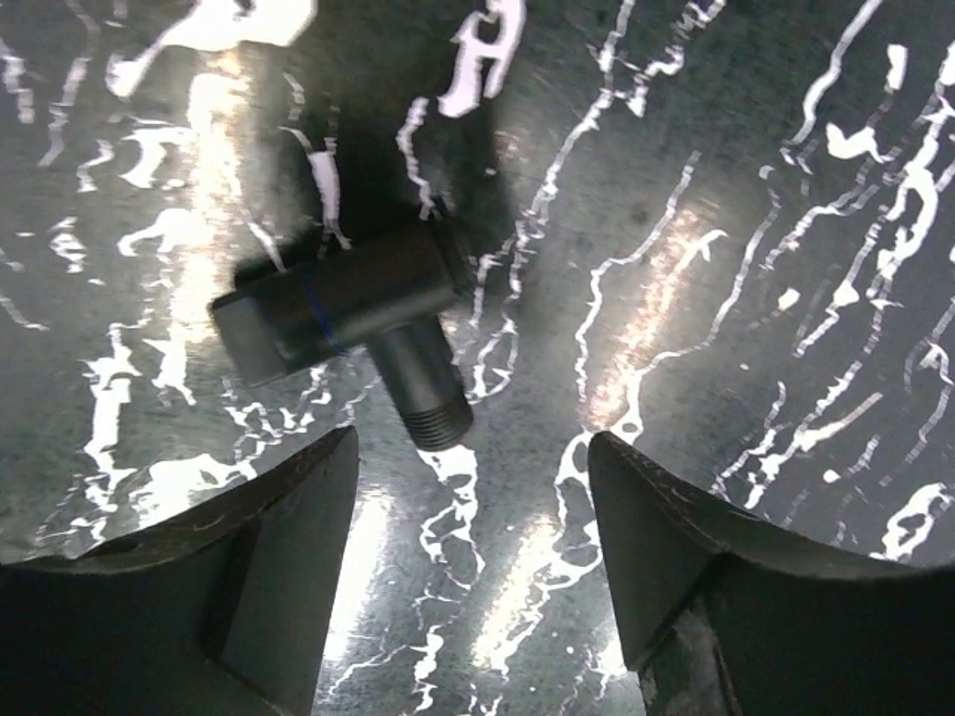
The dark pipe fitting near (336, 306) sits 4.7 centimeters from the gripper's fingertips.
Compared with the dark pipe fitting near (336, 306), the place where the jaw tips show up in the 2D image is lower.
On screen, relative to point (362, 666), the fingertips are higher.
